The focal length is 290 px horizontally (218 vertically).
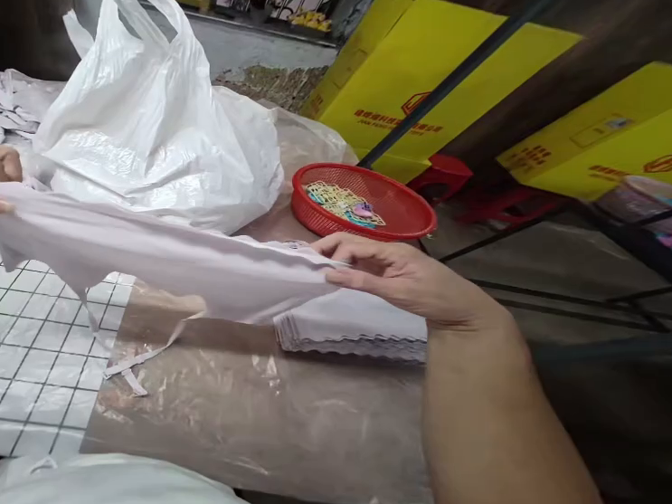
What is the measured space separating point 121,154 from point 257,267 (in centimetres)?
31.7

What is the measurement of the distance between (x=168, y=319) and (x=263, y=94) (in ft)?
6.505

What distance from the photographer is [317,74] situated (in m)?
1.771

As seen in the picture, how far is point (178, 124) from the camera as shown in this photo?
14.31 inches

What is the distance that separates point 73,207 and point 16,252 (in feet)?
0.292

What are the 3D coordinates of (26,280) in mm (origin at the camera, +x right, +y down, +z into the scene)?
(-427, 65, 286)

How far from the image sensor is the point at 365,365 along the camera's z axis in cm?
54.7

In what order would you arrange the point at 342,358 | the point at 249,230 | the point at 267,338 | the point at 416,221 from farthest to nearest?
1. the point at 416,221
2. the point at 249,230
3. the point at 342,358
4. the point at 267,338

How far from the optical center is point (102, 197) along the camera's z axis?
0.319 m

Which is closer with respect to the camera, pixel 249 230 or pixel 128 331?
pixel 128 331

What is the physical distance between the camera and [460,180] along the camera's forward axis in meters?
2.568

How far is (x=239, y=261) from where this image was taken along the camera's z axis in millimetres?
226

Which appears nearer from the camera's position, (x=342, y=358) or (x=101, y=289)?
(x=101, y=289)

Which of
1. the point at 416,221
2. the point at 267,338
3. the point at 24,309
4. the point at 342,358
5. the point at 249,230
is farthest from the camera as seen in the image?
the point at 416,221

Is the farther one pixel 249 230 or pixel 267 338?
pixel 249 230

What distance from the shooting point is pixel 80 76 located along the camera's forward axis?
9.41 inches

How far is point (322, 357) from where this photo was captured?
50.5 centimetres

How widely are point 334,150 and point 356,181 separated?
0.735ft

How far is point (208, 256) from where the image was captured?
21.0cm

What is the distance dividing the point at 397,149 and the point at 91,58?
70.10 inches

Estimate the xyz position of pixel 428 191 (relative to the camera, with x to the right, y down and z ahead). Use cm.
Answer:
(59.4, -59.6, 270.4)

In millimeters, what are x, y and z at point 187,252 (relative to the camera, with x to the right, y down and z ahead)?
(-99, 2, 197)

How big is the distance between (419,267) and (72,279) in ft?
1.027
